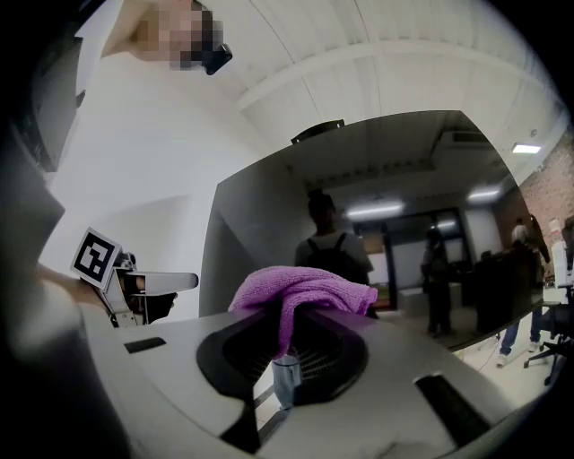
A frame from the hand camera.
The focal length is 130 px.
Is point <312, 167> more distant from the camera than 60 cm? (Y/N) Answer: N
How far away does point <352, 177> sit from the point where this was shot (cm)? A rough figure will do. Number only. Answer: 33
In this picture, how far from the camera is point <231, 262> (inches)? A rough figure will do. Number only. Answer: 17
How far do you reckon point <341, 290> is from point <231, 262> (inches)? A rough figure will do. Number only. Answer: 17
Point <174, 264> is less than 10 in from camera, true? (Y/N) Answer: N
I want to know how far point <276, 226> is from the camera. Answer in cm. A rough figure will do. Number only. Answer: 40
